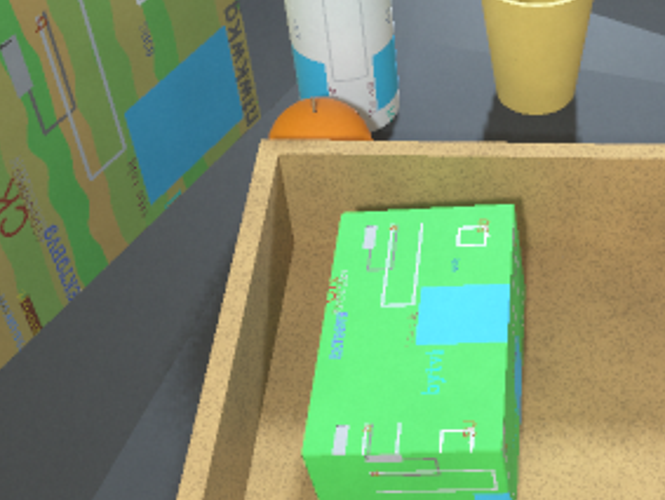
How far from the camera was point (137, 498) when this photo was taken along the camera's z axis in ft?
2.30

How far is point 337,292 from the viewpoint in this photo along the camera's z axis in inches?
27.32

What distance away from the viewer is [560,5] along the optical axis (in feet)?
2.67

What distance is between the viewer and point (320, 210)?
0.80 metres

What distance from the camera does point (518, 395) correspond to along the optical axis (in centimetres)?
69.0

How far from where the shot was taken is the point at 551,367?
2.393 ft

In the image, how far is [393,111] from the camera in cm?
88.8

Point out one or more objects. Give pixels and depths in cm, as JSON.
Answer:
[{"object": "can", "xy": [341, 19], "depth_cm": 81.7}, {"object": "box", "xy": [419, 372], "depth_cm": 64.4}, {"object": "cup", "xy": [543, 31], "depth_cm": 82.8}]

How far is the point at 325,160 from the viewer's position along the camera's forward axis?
0.77 meters
